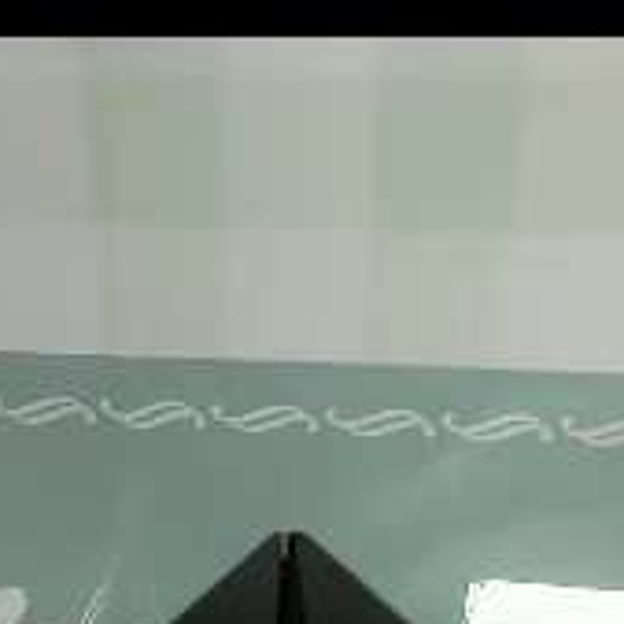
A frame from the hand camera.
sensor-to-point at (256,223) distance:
25.0 cm
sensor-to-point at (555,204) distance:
24.4 cm
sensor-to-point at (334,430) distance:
27.0 cm
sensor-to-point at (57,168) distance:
24.6 cm
